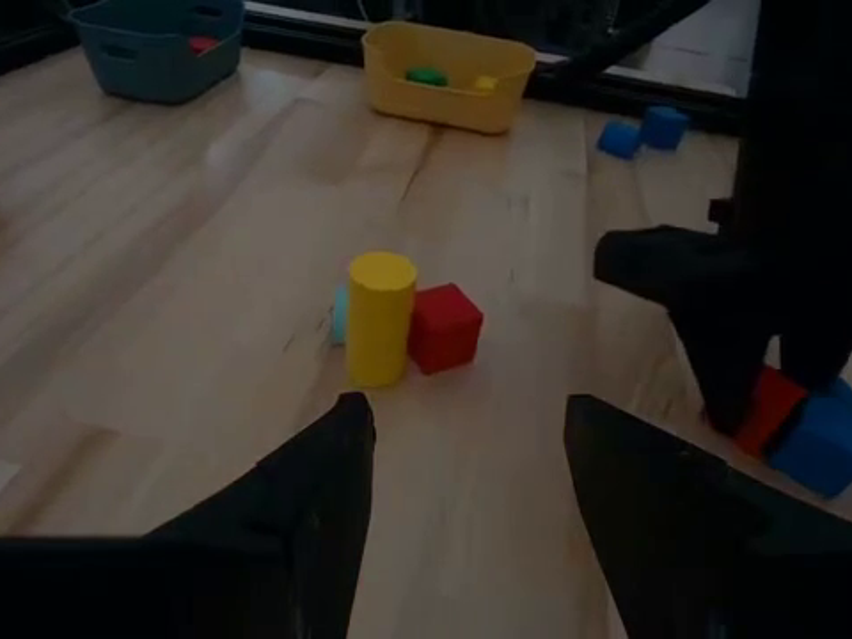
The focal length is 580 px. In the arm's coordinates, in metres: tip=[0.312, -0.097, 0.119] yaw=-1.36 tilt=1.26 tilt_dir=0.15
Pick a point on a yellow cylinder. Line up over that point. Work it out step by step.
Yellow cylinder: pixel (378, 318)
Spot straight below the gripper: below the image
Error right in the image ~ -0.019 m
Error up in the image ~ 0.122 m
Image right, in the arm's axes = (cos(yaw), sin(yaw)) = (cos(-1.36), sin(-1.36)) = (0.209, -0.978)
Image up, in the arm's axes = (-sin(yaw), cos(yaw)) = (0.978, 0.209)
Move = error right * image right + error up * image up = -0.019 * (0.209, -0.978) + 0.122 * (0.978, 0.209) = (0.115, 0.044) m
Target = tip + move = (0.312, -0.097) + (0.115, 0.044) = (0.427, -0.053) m
Length of the move = sqrt(0.115**2 + 0.044**2) = 0.123 m
Lined up already (within 0.02 m)? 0.123 >= 0.02, so no
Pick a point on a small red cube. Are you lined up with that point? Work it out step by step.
Small red cube: pixel (444, 327)
Spot straight below the gripper: below the image
Error right in the image ~ 0.013 m
Error up in the image ~ 0.136 m
Image right, in the arm's axes = (cos(yaw), sin(yaw)) = (cos(-1.36), sin(-1.36)) = (0.209, -0.978)
Image up, in the arm's axes = (-sin(yaw), cos(yaw)) = (0.978, 0.209)
Move = error right * image right + error up * image up = 0.013 * (0.209, -0.978) + 0.136 * (0.978, 0.209) = (0.136, 0.016) m
Target = tip + move = (0.312, -0.097) + (0.136, 0.016) = (0.448, -0.081) m
Length of the move = sqrt(0.136**2 + 0.016**2) = 0.137 m
Lined up (within 0.02 m)? 0.137 >= 0.02, so no
